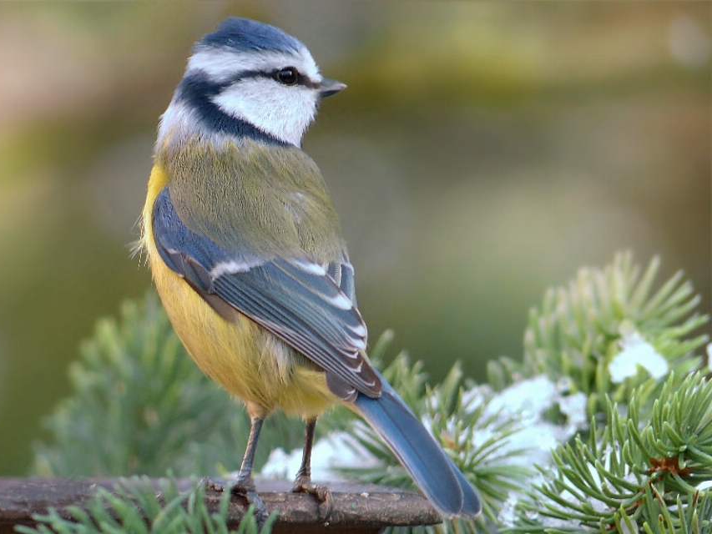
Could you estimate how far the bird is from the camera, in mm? 266
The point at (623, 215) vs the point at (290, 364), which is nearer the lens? point at (290, 364)
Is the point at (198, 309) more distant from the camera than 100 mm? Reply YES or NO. YES
